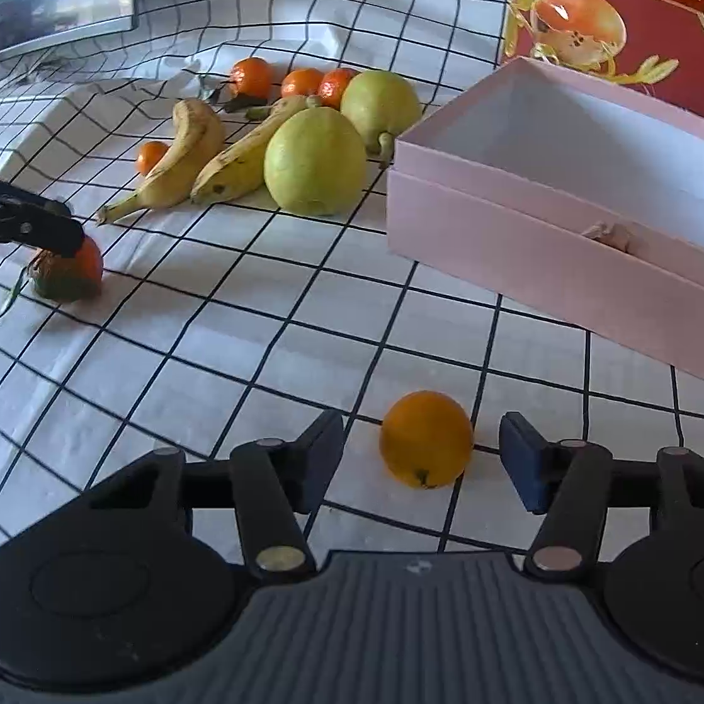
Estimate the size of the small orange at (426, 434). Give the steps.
True span ≈ 3.4 cm
Opposite edges: (426, 390), (426, 488)
Span in pixels = 488 − 390 = 98 px
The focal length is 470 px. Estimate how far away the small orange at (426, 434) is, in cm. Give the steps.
Depth = focal length × true span ÷ span in pixels = 470 × 3.4 ÷ 98 = 16.3 cm
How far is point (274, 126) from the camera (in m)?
0.294
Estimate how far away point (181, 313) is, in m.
0.219
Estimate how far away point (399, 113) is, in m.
0.302
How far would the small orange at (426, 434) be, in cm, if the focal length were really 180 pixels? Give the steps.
Depth = focal length × true span ÷ span in pixels = 180 × 3.4 ÷ 98 = 6.2 cm
